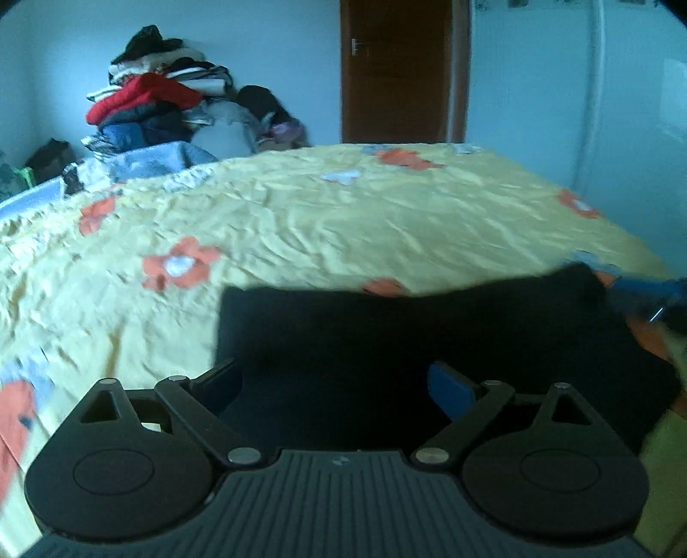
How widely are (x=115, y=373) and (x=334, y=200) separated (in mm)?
322

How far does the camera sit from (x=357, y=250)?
0.31 meters

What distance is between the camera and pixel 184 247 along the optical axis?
33.1cm

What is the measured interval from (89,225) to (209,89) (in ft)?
5.48

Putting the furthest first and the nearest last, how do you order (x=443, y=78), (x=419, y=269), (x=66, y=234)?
(x=443, y=78) → (x=66, y=234) → (x=419, y=269)

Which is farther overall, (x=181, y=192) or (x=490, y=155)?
(x=490, y=155)

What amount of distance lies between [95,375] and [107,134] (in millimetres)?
1779

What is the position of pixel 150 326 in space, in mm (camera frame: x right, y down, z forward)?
(-158, 32, 235)

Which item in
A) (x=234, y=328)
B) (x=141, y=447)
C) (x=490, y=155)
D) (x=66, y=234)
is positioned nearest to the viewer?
(x=141, y=447)

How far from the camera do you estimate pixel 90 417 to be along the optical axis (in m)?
0.07

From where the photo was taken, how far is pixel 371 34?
1837mm

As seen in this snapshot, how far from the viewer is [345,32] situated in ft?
5.92

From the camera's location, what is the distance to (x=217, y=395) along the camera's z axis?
0.11 meters

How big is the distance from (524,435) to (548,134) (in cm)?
113.5

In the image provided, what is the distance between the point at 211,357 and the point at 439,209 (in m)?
0.31

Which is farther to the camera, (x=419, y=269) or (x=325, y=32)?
(x=325, y=32)

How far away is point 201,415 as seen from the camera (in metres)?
0.07

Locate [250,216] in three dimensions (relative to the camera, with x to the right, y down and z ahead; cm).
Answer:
(-11.0, -8.8, 38.0)

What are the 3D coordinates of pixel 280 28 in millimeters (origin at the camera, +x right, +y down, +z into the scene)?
(-424, -1871, 1721)

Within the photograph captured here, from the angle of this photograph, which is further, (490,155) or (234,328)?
(490,155)

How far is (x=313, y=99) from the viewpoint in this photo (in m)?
2.11

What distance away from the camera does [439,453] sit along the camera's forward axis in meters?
0.06

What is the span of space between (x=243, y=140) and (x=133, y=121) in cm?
66.8
